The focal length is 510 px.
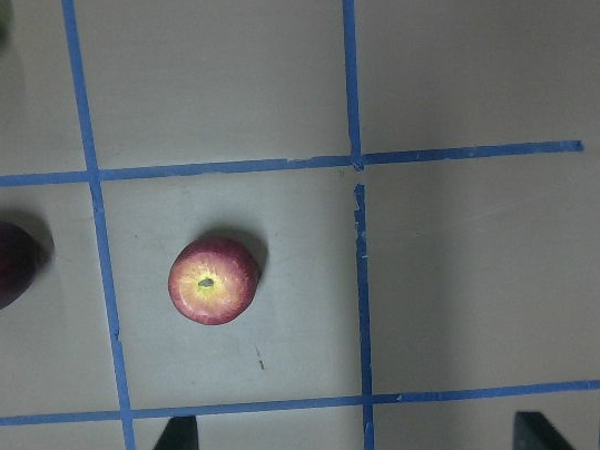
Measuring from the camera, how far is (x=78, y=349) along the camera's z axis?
1.658 ft

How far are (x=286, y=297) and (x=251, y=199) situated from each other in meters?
0.100

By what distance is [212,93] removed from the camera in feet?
1.507

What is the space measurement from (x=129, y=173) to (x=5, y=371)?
237 millimetres

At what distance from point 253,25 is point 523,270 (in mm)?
334

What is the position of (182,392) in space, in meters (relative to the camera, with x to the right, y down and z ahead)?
(-0.117, 0.167, 0.512)

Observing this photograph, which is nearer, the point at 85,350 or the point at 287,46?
the point at 287,46

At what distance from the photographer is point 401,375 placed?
0.506 m

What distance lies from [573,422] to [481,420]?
0.095 metres

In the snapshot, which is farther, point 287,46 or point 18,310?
point 18,310

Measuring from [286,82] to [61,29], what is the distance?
7.80 inches

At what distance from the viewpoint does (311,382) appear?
0.509m

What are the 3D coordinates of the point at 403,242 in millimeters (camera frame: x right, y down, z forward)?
(97, 16, 481)

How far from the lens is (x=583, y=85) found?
45.3 centimetres

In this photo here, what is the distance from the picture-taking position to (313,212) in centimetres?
47.8

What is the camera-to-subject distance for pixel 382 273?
1.598ft

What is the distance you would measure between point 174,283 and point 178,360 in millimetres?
114

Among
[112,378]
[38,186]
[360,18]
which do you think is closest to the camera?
[360,18]

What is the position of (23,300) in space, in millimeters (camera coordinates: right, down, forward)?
(-264, 72, 497)

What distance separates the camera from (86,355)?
0.507 m

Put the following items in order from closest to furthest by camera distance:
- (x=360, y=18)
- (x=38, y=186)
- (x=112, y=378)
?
(x=360, y=18)
(x=38, y=186)
(x=112, y=378)

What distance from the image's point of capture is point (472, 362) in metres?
0.502
